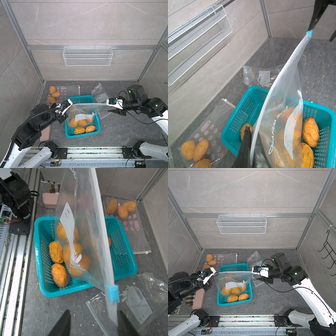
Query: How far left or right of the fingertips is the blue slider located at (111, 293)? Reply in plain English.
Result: My estimate is 1.2cm right.
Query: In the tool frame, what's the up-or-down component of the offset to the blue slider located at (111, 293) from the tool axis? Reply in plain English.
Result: Go 3.3cm up.
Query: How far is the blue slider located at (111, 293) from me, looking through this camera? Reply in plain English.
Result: That's 7.3cm.
